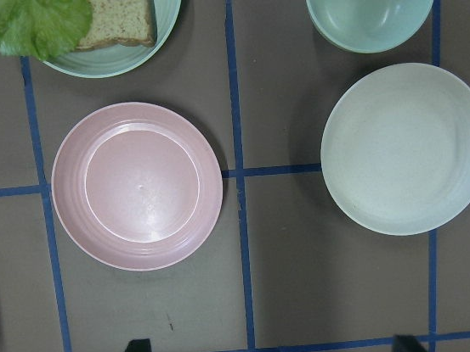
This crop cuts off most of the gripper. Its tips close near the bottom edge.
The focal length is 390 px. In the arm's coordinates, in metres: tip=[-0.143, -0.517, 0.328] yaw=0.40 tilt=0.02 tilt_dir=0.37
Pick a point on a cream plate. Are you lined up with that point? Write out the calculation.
Cream plate: at (406, 148)
Spot straight below the gripper: (244, 219)
Error right in the picture ≈ 0.200 m
Error up in the picture ≈ 0.086 m
Picture right, in the arm's axes = (cos(yaw), sin(yaw)) = (cos(0.40), sin(0.40)) = (0.921, 0.389)
Picture up, in the arm's axes = (-sin(yaw), cos(yaw)) = (-0.389, 0.921)
Move = error right × picture right + error up × picture up = 0.200 × (0.921, 0.389) + 0.086 × (-0.389, 0.921) = (0.151, 0.157) m
Target = tip + move = (-0.143, -0.517) + (0.151, 0.157) = (0.008, -0.360) m
Distance to move = √(0.151² + 0.157²) = 0.218 m
Lined up (within 0.02 m)? 0.218 ≥ 0.02, so no
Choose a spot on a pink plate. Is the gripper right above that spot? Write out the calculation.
Pink plate: at (137, 184)
Spot straight below the gripper: (244, 219)
Error right in the picture ≈ -0.133 m
Error up in the picture ≈ 0.048 m
Picture right, in the arm's axes = (cos(yaw), sin(yaw)) = (cos(0.40), sin(0.40)) = (0.921, 0.389)
Picture up, in the arm's axes = (-sin(yaw), cos(yaw)) = (-0.389, 0.921)
Move = error right × picture right + error up × picture up = -0.133 × (0.921, 0.389) + 0.048 × (-0.389, 0.921) = (-0.141, -0.008) m
Target = tip + move = (-0.143, -0.517) + (-0.141, -0.008) = (-0.284, -0.525) m
Distance to move = √((-0.141)² + (-0.008)²) = 0.141 m
Lined up (within 0.02 m)? 0.141 ≥ 0.02, so no
